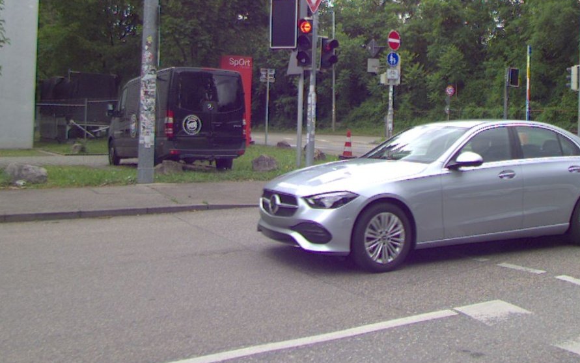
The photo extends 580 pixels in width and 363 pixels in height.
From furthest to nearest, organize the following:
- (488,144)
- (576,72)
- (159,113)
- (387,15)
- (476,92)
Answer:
1. (387,15)
2. (476,92)
3. (576,72)
4. (159,113)
5. (488,144)

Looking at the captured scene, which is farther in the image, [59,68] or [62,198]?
[59,68]

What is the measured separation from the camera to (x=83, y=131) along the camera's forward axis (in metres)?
29.0

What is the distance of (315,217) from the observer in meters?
7.08

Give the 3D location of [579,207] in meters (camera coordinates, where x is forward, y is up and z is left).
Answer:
(7.40, -0.28, -3.33)

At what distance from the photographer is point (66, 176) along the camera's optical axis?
1203cm

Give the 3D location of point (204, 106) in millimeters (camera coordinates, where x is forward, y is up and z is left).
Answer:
(14128, 1605, 1887)

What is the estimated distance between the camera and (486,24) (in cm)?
4636

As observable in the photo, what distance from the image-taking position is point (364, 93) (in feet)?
180

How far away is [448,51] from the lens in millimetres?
45126

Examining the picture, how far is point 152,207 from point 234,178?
10.8 ft

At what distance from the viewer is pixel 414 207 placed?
6.38 metres

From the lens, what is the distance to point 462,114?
43.6 m

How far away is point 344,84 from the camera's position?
181ft

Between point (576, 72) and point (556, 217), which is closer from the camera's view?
point (556, 217)

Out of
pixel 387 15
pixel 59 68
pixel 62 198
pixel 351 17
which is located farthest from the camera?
pixel 351 17

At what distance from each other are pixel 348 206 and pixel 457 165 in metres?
1.23

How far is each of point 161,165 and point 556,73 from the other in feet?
115

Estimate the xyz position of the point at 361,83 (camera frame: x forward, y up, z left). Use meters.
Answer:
(60.29, 8.99, -6.83)

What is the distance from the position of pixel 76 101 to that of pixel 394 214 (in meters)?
27.2

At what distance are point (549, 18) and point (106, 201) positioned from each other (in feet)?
104

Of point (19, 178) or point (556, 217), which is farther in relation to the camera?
point (19, 178)

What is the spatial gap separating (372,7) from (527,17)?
2204 cm
